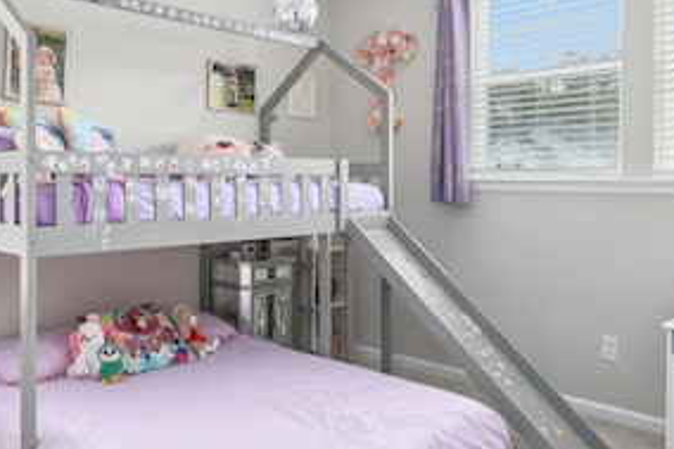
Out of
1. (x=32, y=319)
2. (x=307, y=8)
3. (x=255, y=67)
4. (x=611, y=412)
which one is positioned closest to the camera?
(x=32, y=319)

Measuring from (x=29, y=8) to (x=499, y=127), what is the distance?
260 cm

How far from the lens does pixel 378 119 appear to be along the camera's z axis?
4386 mm

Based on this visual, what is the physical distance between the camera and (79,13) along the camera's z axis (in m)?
3.34

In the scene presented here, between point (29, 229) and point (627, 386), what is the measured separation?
2.89 m

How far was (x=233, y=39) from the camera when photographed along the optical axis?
13.4 feet

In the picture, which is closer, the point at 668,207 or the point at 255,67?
the point at 668,207

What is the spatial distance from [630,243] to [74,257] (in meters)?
2.77

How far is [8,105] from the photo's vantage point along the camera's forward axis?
3.09 m

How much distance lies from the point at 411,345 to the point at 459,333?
1.37 m

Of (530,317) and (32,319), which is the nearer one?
(32,319)

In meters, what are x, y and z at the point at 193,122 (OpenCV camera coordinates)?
(-0.85, -0.60, 3.91)

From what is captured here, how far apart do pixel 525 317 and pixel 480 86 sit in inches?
52.9

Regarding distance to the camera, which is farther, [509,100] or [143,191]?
[509,100]

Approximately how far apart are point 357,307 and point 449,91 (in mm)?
1607

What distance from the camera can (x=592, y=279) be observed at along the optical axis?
3582mm

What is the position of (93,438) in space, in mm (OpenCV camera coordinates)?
(-796, 692, 2177)

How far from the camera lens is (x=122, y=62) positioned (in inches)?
139

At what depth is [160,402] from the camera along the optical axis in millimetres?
2547

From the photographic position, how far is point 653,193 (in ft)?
11.0

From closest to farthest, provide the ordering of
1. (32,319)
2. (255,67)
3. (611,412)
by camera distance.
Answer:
1. (32,319)
2. (611,412)
3. (255,67)

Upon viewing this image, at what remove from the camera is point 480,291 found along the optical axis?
3984 mm

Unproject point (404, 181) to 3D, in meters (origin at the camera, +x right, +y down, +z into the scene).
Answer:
(0.42, -0.28, 4.35)
